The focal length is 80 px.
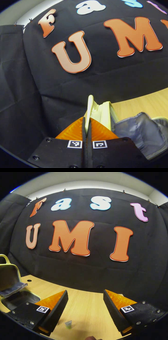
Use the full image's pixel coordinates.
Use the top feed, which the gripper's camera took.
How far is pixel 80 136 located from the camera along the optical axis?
0.270ft

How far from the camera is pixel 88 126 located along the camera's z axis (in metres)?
0.107

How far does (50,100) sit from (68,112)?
177 mm

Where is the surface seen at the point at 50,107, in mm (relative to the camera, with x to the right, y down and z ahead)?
(-273, 214, 608)

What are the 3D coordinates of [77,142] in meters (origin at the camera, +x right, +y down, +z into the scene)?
(-0.007, 0.068, 0.065)

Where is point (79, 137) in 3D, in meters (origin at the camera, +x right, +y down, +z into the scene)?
(-0.007, 0.073, 0.080)

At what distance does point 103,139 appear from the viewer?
74 millimetres

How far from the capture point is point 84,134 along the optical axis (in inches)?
3.40

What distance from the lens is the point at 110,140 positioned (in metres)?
0.065

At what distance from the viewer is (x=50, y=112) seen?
60.4 centimetres

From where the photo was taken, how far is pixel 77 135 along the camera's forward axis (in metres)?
0.084

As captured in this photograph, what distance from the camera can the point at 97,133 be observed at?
8.9 centimetres

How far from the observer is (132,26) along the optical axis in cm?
24.2
